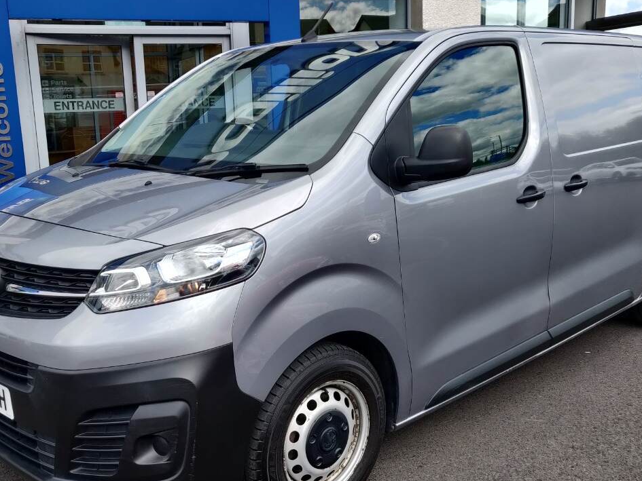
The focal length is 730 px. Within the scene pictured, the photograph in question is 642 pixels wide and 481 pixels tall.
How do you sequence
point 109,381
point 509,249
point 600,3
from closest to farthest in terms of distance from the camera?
point 109,381 < point 509,249 < point 600,3

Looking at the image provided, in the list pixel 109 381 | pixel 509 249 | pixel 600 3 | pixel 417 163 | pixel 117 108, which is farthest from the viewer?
pixel 600 3

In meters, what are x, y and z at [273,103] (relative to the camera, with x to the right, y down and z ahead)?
(-0.20, -0.57, 3.07)

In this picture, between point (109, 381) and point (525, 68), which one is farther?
point (525, 68)

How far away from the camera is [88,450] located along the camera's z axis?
2237 millimetres

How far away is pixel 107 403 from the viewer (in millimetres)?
2179

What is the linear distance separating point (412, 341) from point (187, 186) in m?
1.05

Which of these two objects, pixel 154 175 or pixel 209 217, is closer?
pixel 209 217

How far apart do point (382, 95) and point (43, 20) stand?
504 cm

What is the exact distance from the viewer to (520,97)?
3444 mm

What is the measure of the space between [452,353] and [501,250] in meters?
0.50

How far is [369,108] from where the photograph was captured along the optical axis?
2786mm

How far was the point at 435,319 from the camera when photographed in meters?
2.93

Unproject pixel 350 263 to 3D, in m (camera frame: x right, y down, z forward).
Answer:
(0.11, 0.08, 2.58)

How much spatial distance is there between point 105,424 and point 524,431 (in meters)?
2.06

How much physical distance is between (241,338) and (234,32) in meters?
5.93

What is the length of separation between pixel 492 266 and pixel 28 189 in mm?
1986

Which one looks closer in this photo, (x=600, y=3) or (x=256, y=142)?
(x=256, y=142)

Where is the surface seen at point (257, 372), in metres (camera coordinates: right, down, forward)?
(-0.20, 0.42, 2.31)

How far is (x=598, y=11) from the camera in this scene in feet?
33.3

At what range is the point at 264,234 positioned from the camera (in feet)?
7.69

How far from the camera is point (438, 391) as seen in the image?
3022mm

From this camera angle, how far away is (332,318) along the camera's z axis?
250 centimetres
